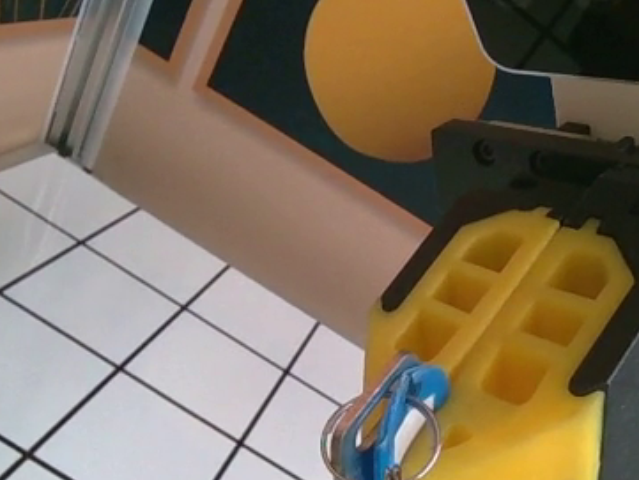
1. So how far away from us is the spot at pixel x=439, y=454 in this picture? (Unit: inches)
about 4.4 in
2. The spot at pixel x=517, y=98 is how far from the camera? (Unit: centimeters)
about 63.3 cm
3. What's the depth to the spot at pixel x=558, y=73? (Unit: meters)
about 0.145 m
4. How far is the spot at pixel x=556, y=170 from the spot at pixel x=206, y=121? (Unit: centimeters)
about 59.8 cm
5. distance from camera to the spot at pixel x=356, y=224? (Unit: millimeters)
about 712 mm
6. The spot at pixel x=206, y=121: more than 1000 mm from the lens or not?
no
